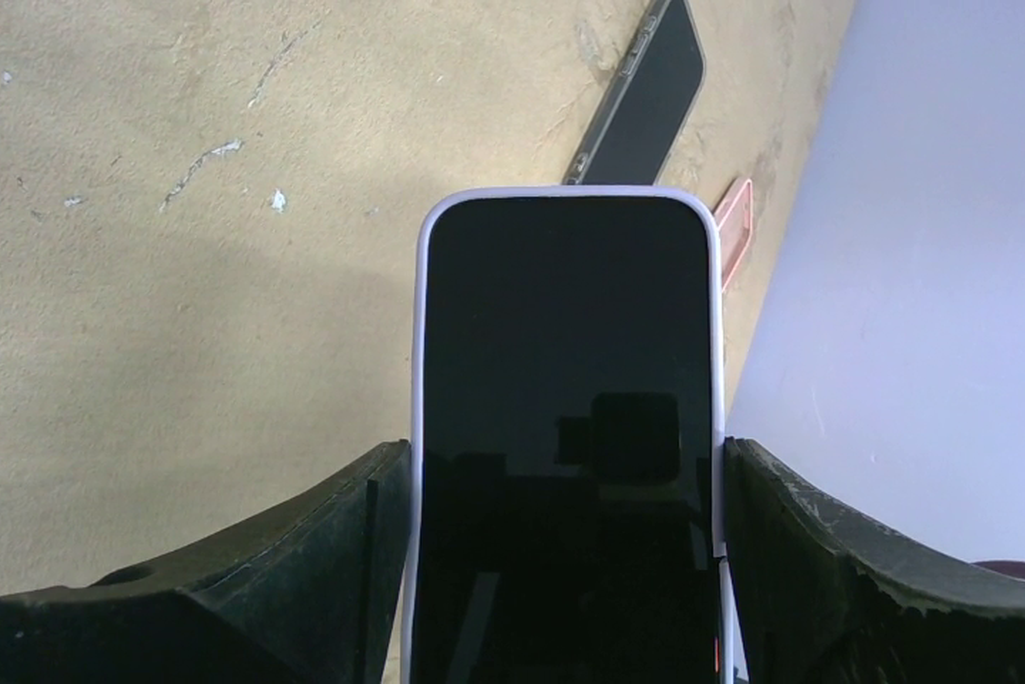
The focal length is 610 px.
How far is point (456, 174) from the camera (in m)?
0.26
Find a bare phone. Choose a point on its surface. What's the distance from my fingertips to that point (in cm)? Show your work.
Where the fingertips would meet: pixel (573, 452), depth ≈ 14.8 cm
Bare phone: pixel (564, 583), depth ≈ 14.5 cm
Ahead = object depth − fingertip depth = 14.5 − 14.8 = -0.3 cm
Right of the fingertips ≈ -0.2 cm
Down from the fingertips ≈ 3.1 cm
Straight-line distance = √(ahead² + right² + down²) = √((-0.3)² + (-0.2)² + 3.1²) = 3.1 cm
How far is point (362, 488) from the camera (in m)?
0.11
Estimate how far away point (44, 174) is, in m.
0.14
